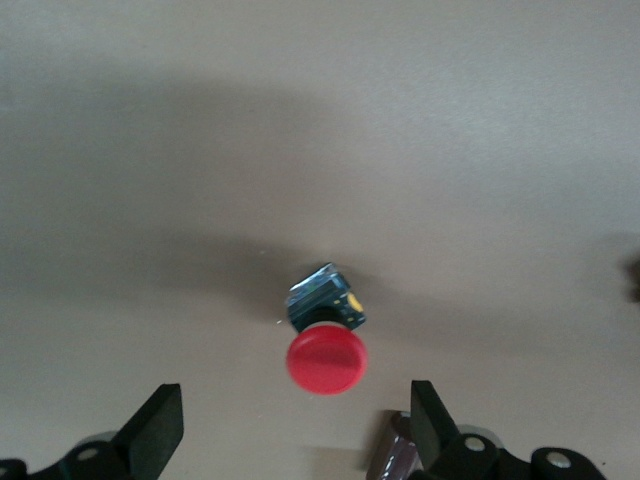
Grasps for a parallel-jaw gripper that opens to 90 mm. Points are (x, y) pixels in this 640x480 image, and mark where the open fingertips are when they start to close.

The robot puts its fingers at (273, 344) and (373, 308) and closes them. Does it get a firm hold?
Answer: Yes

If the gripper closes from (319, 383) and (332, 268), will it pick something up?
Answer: Yes

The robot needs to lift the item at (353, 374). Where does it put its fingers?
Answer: [[269, 333], [380, 324]]

